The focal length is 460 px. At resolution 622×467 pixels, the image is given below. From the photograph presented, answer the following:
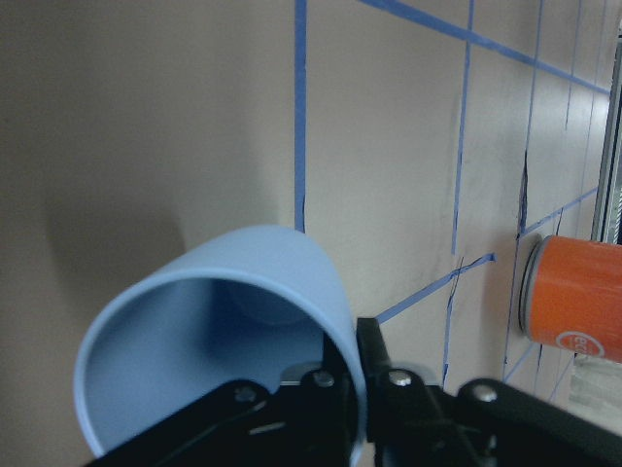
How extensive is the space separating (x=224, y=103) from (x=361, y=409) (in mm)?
159

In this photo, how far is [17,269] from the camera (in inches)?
6.41

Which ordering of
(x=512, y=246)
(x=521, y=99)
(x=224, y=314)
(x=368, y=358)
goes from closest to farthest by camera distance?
1. (x=368, y=358)
2. (x=224, y=314)
3. (x=521, y=99)
4. (x=512, y=246)

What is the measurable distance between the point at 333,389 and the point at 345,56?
0.764ft

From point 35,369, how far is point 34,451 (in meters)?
0.034

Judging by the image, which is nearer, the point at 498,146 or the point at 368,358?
the point at 368,358

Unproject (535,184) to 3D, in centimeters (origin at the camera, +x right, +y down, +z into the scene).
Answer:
(33.0, -7.2, 69.1)

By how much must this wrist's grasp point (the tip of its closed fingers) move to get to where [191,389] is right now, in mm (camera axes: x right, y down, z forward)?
(-60, 22, 15)

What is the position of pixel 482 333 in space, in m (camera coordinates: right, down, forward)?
(0.215, 0.133, 0.597)

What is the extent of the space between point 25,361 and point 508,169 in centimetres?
55.4

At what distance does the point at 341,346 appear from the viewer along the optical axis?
122mm

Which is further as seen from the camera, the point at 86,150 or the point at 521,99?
the point at 521,99

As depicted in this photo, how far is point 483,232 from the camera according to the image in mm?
537

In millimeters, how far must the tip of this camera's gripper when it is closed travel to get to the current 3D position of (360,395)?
40

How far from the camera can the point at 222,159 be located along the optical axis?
225mm

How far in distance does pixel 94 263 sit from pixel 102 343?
60 millimetres

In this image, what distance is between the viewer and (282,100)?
0.250 m

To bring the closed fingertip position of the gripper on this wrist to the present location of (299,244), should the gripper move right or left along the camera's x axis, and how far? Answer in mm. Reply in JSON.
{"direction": "left", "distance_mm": 20}

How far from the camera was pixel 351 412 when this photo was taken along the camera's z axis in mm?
121

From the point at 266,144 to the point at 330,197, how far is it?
0.222 feet

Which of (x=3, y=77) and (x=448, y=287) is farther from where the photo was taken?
(x=448, y=287)

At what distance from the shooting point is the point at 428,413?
3.78 inches

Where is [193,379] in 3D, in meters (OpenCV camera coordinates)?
(-0.049, 0.058, 0.178)

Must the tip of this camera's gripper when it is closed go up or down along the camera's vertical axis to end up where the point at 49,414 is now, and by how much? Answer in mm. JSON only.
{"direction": "down", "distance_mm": 34}

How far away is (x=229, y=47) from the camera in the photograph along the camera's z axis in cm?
21.8

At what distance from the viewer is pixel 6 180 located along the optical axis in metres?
0.155

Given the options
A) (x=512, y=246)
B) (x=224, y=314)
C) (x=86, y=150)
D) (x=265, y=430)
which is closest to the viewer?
(x=265, y=430)
